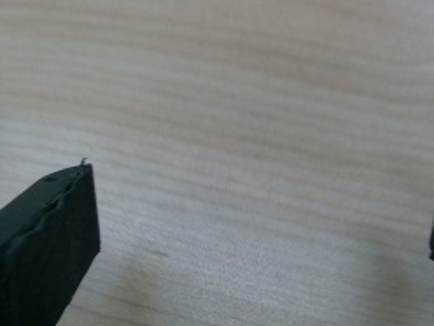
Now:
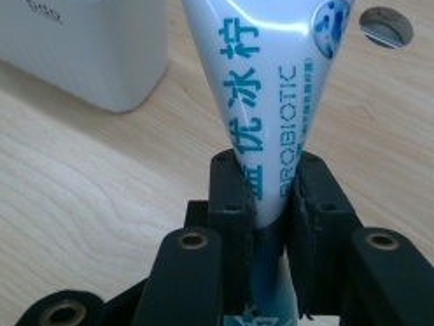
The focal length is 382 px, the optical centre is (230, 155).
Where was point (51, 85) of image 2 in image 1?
out of view
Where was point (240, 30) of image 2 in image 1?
moved
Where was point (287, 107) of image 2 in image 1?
moved
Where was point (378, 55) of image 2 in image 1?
out of view
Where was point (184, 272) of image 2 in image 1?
on the gripper
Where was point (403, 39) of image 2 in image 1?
out of view
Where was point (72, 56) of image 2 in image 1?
out of view
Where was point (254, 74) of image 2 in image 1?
moved
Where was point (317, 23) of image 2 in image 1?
moved
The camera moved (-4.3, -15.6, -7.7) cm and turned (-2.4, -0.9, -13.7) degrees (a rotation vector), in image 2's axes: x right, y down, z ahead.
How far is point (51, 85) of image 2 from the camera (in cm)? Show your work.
Match in image 1: out of view, so can't triangulate
Depth ≈ 28.6 cm
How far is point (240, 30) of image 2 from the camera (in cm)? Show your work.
Match in image 1: it moved, so can't triangulate
Depth ≈ 6.7 cm
